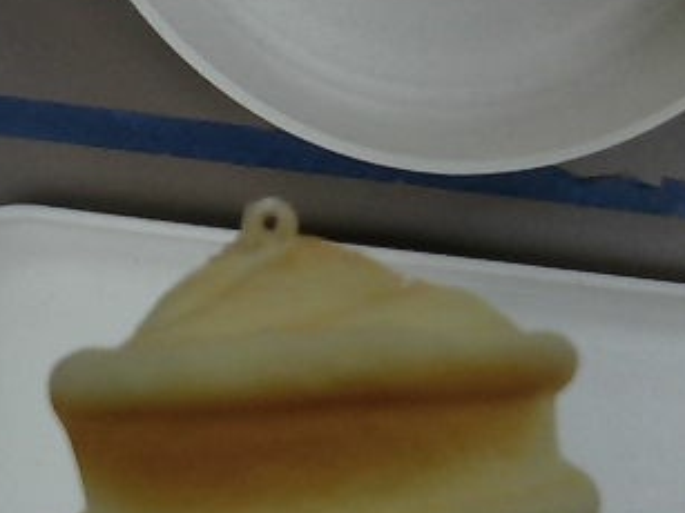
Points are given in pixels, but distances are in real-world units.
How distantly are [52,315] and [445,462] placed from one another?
0.185 m

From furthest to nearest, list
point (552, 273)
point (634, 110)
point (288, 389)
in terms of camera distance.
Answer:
point (552, 273), point (634, 110), point (288, 389)

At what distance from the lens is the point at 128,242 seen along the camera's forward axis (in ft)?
0.882

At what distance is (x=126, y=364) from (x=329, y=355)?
0.068 feet

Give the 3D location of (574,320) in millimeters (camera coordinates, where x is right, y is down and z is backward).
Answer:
(63, 18, -291)

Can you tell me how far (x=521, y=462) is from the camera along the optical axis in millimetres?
112

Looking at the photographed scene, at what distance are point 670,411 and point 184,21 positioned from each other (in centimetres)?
17.2

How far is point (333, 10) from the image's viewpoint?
265 millimetres

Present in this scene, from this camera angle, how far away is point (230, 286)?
0.116 metres

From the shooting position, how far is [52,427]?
276 mm

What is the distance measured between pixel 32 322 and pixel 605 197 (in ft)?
0.514

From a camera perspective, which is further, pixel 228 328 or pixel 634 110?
pixel 634 110

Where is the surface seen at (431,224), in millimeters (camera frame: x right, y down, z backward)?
(24, -8, -282)

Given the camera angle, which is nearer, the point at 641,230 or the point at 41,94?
the point at 41,94

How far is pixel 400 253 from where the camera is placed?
273 mm

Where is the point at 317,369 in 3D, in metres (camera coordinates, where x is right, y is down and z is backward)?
(-0.002, 0.011, -0.103)

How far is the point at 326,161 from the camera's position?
0.275 meters

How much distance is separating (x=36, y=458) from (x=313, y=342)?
0.196 meters

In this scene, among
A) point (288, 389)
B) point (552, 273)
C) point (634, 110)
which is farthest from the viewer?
point (552, 273)

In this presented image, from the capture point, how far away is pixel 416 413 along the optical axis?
0.108 meters

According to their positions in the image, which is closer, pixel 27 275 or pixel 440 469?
pixel 440 469

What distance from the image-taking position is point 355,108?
0.261 m

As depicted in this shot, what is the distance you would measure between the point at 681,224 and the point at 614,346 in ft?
0.122
